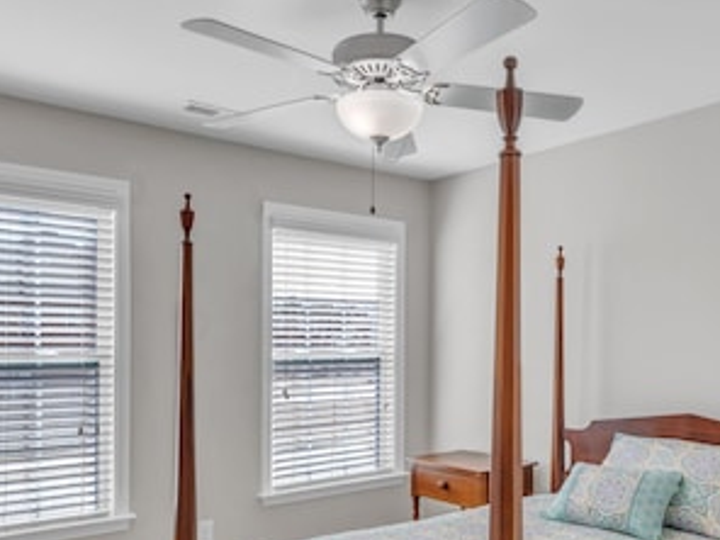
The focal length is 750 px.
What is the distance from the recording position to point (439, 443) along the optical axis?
15.3 ft

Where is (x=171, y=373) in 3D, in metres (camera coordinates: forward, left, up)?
(3.63, 0.92, -0.51)

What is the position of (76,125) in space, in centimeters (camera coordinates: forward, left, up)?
(350, 128, 64)

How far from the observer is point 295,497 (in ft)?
13.3

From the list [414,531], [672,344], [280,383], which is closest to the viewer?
[414,531]

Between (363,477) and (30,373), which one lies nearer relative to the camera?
(30,373)

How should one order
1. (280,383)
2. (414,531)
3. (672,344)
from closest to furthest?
(414,531) → (672,344) → (280,383)

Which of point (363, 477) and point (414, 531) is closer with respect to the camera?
point (414, 531)

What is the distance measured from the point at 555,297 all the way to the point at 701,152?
99 cm

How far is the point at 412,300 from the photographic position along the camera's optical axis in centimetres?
474

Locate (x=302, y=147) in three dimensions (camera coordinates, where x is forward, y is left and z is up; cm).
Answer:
(407, 30, 63)

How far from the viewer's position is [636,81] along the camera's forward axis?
3.11m

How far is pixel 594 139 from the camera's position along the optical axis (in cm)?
392

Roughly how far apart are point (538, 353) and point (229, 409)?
5.57 feet

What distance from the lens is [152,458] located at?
3561 millimetres

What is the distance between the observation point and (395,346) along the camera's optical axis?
4.64m

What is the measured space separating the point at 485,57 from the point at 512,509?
1939mm

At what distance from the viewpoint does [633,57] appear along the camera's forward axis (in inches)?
113

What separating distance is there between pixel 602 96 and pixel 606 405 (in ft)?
4.87

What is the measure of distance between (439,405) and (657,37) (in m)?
2.66

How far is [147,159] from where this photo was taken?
3.69 m

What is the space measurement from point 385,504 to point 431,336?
1100 mm

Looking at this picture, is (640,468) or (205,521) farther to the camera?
(205,521)
